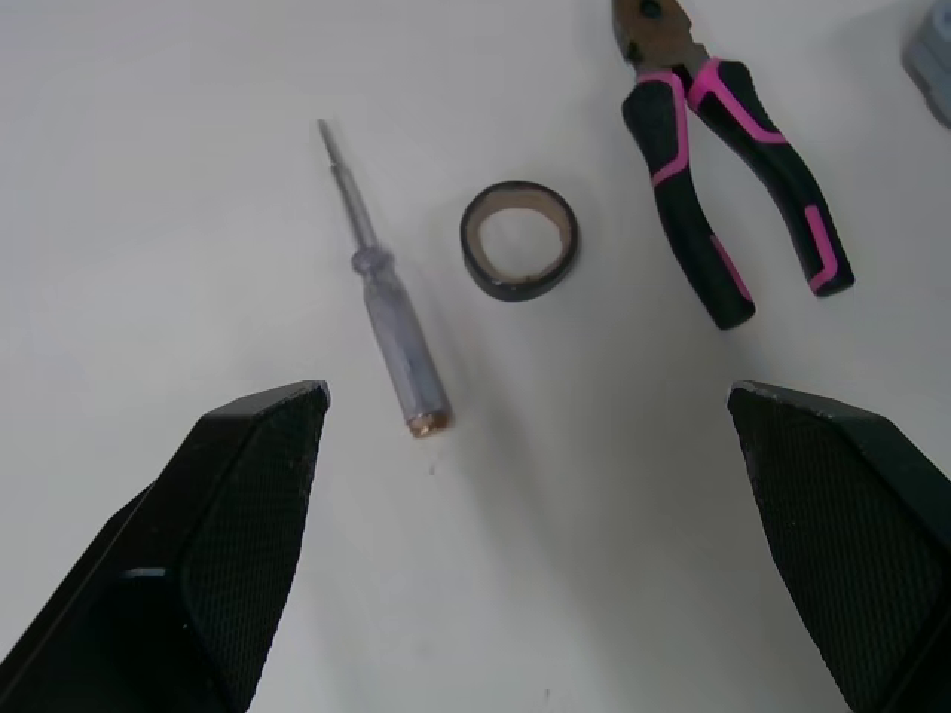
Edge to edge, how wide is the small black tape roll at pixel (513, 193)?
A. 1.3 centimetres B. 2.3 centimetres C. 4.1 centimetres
C. 4.1 centimetres
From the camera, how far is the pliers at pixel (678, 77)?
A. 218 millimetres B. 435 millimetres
A. 218 millimetres
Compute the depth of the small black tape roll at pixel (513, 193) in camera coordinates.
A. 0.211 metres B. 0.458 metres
A. 0.211 metres
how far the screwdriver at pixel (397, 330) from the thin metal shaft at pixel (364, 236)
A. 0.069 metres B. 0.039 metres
B. 0.039 metres
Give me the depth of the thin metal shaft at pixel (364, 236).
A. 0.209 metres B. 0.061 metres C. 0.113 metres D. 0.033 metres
A. 0.209 metres
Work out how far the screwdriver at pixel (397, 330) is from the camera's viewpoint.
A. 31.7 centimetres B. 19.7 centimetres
B. 19.7 centimetres
